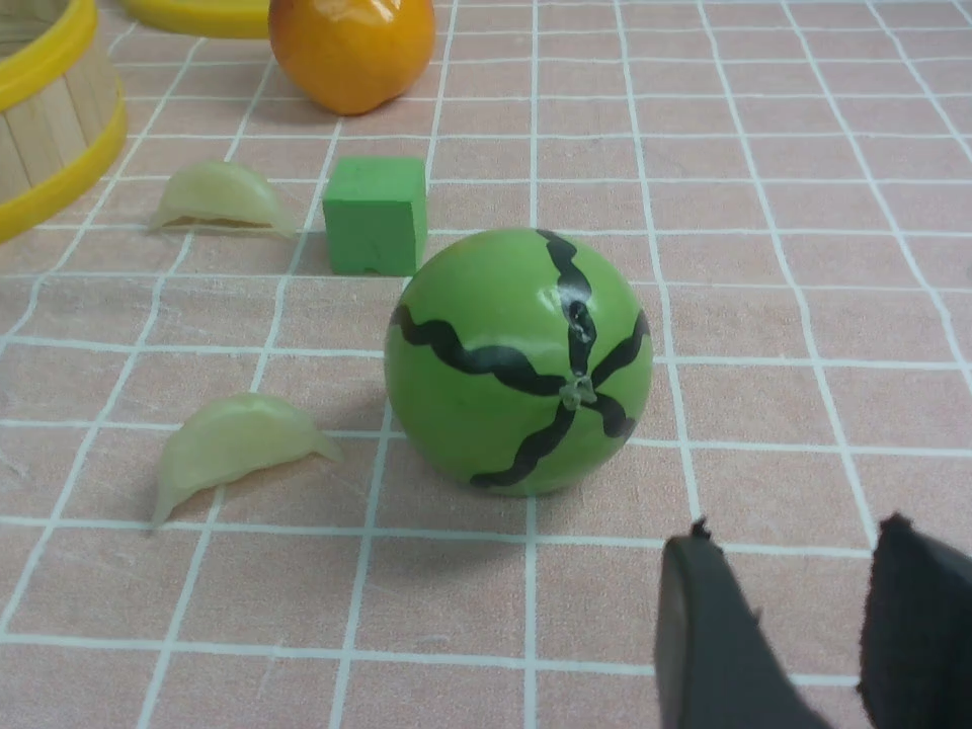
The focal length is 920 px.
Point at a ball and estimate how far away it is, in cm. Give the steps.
Position in the image: (518, 335)
Edge pixels: (385, 362), (651, 362)
Size in pixels = 651 - 385 = 266 px
True size ≈ 7.2 cm
Distance from the camera = focal length * true size / size in pixels = 920 * 7.2 / 266 = 24.9 cm
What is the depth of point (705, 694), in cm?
8.1
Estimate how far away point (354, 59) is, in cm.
43.4
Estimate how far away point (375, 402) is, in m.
0.312
